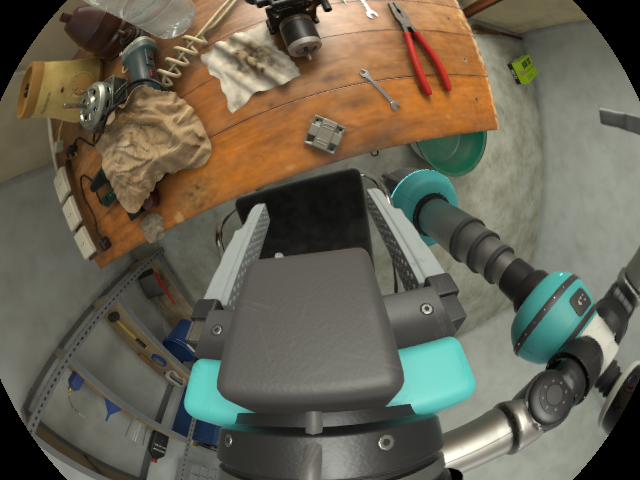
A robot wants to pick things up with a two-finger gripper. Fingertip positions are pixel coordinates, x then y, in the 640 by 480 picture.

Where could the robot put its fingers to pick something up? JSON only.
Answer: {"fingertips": [[302, 126], [345, 143]]}

